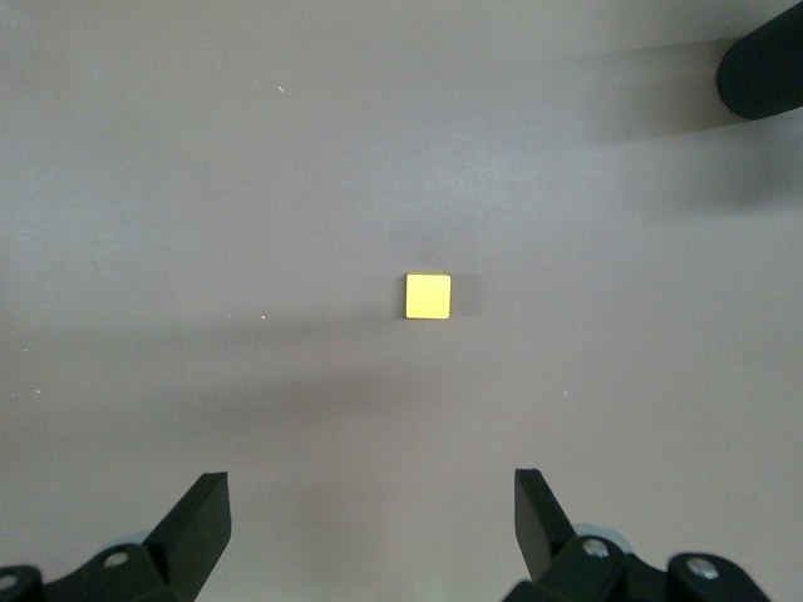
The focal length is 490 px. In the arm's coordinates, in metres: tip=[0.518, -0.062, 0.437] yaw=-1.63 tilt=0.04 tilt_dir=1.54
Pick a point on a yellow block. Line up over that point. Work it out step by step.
Yellow block: at (428, 291)
Where the gripper would land: (405, 309)
Offset right in the picture ≈ 0.029 m
Offset up in the picture ≈ 0.026 m
Picture right, in the arm's axes = (cos(yaw), sin(yaw)) = (cos(-1.63), sin(-1.63)) = (-0.059, -0.998)
Picture up, in the arm's axes = (-sin(yaw), cos(yaw)) = (0.998, -0.059)
Move = offset right × picture right + offset up × picture up = 0.029 × (-0.059, -0.998) + 0.026 × (0.998, -0.059) = (0.024, -0.030) m
Target = tip + move = (0.518, -0.062) + (0.024, -0.030) = (0.542, -0.092) m
Distance to move = √(0.024² + (-0.030)²) = 0.038 m
Lined up before the move (within 0.02 m)? 0.038 ≥ 0.02, so no
